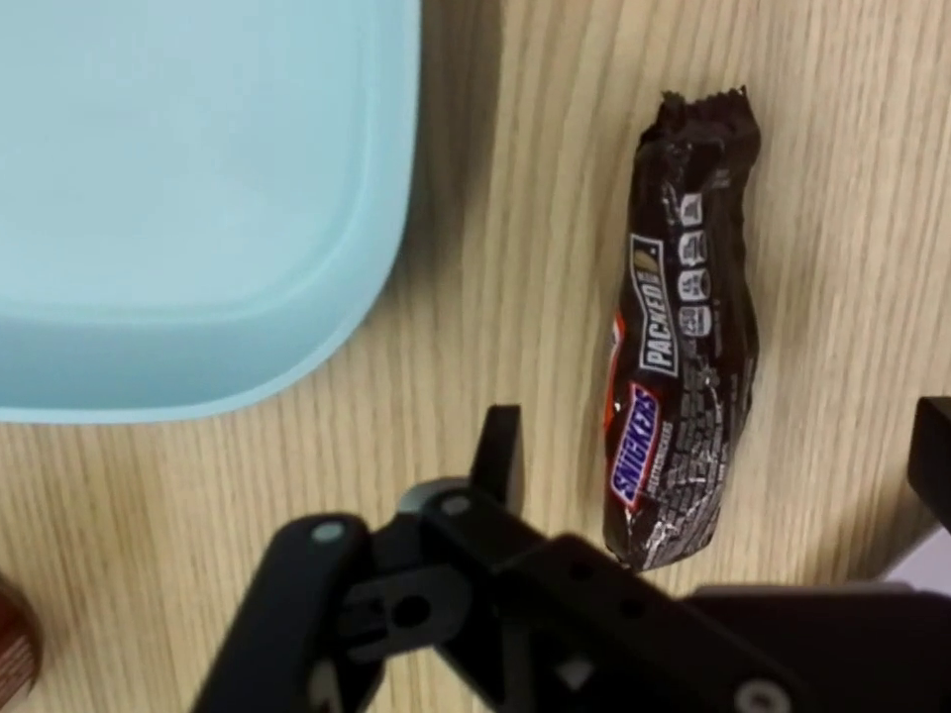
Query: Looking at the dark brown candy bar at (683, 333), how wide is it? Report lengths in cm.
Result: 4 centimeters
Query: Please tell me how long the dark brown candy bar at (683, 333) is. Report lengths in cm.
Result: 12 centimeters
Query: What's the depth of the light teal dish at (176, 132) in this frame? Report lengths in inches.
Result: 7 inches
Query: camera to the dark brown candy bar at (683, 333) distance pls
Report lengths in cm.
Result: 17 centimeters
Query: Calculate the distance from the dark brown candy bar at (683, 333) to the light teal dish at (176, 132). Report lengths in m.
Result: 0.13 meters
